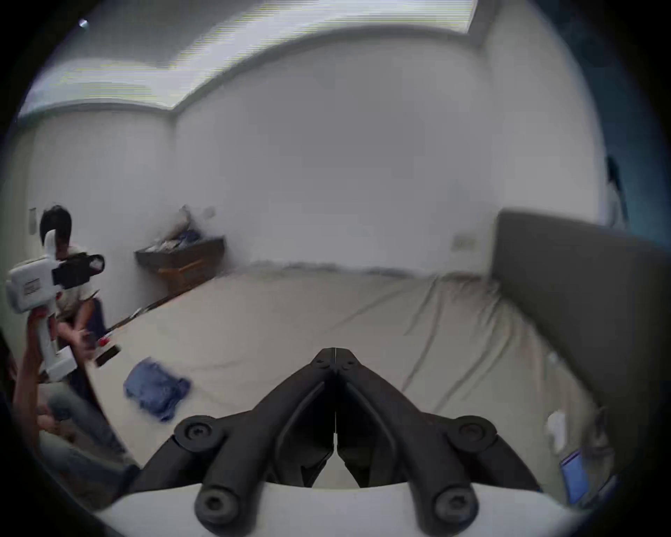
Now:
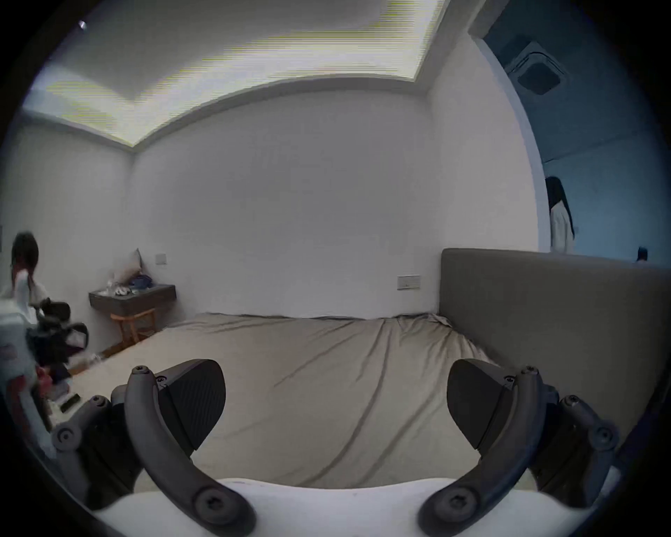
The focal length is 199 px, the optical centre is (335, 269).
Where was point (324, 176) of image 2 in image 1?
[377, 126]
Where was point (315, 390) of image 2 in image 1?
[365, 340]
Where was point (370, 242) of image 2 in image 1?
[426, 197]
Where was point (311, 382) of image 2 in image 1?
[361, 332]
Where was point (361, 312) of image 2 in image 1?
[412, 268]
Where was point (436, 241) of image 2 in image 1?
[492, 202]
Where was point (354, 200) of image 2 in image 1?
[410, 152]
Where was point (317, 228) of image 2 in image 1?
[370, 179]
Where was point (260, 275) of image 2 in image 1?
[310, 226]
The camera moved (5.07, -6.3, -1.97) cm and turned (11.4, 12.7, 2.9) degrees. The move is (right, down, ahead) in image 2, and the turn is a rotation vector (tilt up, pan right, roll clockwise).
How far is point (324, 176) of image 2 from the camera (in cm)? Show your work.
Match in image 1: (377, 126)
Lens distortion: too large to triangulate
Depth ~ 132.4 cm
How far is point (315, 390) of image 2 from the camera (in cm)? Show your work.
Match in image 1: (365, 340)
Lens distortion: too large to triangulate
Depth ~ 65.0 cm
